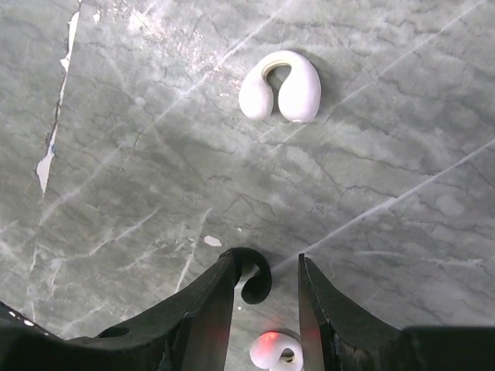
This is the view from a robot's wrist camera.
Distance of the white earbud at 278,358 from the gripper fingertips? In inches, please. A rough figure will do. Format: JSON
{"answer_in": 2}
